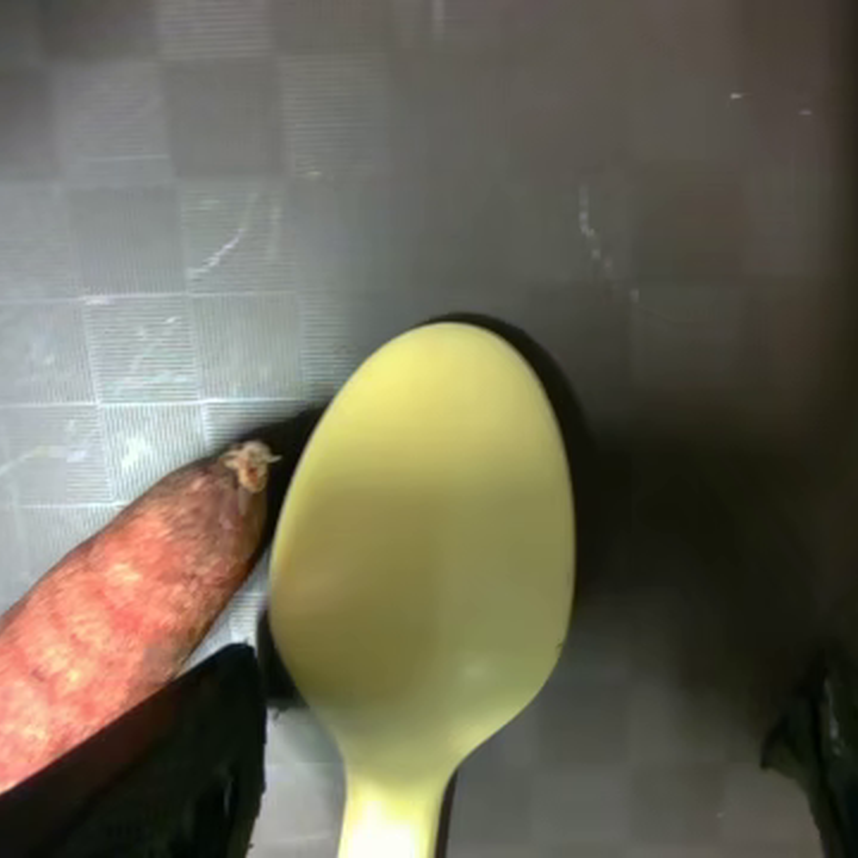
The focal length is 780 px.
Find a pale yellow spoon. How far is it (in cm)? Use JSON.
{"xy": [420, 551], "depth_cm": 8.2}
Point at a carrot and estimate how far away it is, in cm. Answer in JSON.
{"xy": [91, 642], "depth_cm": 8.0}
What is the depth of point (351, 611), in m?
0.083
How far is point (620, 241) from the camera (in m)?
0.086
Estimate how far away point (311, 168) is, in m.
0.085
